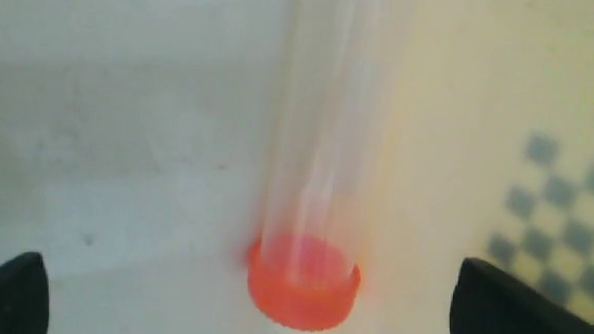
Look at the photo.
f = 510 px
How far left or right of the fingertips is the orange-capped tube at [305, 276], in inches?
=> right 0.6
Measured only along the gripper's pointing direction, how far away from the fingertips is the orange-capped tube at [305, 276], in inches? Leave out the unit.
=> 1.2
